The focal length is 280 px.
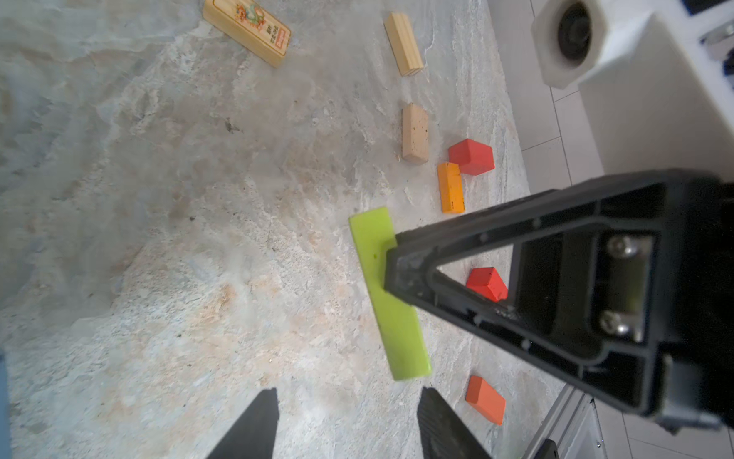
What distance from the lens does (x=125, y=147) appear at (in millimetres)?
162

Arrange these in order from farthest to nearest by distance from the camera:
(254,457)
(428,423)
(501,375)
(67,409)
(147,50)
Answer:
(501,375)
(147,50)
(67,409)
(428,423)
(254,457)

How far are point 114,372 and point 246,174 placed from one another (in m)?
0.138

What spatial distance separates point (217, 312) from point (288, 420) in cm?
9.2

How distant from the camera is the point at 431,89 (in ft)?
1.265

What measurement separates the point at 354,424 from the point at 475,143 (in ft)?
1.090

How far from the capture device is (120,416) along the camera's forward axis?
13.9 cm

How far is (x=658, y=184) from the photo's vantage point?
0.080 meters

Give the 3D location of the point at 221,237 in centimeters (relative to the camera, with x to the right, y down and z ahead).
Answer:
(-10.2, 0.6, 18.8)

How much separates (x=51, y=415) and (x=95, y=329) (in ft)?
0.131

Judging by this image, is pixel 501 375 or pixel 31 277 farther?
pixel 501 375

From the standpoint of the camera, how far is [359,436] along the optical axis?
0.762 ft

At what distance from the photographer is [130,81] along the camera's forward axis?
6.68 inches

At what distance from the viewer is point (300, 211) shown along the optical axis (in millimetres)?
230

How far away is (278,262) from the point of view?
21.1 centimetres

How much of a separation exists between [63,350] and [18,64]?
14.3 cm

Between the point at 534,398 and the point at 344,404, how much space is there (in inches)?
14.25

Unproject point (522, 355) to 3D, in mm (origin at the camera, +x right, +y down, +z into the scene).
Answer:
(52, 40, 96)

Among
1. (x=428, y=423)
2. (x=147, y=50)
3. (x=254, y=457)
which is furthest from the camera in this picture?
(x=147, y=50)

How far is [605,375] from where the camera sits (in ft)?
0.299

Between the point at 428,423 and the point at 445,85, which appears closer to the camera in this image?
the point at 428,423

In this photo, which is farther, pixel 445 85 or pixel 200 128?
pixel 445 85

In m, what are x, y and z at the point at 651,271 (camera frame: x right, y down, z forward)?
(0.076, 0.011, 0.080)
